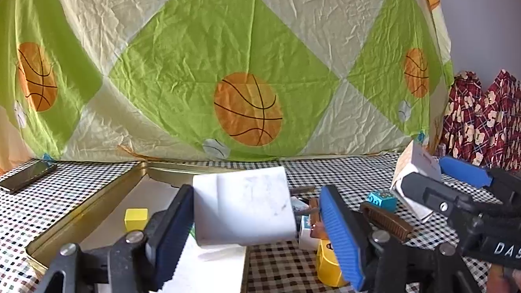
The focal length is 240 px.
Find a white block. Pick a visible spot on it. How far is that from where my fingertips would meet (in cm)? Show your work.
Where the fingertips would meet: pixel (257, 190), depth ≈ 13.1 cm
White block: pixel (243, 211), depth ≈ 10.6 cm
Forward = object depth − fingertip depth = 10.6 − 13.1 = -2.5 cm
Right of the fingertips ≈ -0.6 cm
Down from the fingertips ≈ 0.4 cm
Straight-line distance = √(forward² + right² + down²) = √((-2.5)² + (-0.6)² + 0.4²) = 2.6 cm
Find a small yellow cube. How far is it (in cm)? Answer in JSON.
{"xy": [135, 219], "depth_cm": 24.3}
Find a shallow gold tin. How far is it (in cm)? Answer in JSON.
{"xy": [79, 229], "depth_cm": 20.2}
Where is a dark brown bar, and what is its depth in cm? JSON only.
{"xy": [385, 221], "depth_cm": 28.4}
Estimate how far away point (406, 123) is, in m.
0.651
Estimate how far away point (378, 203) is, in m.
0.324
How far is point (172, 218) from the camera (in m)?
0.087
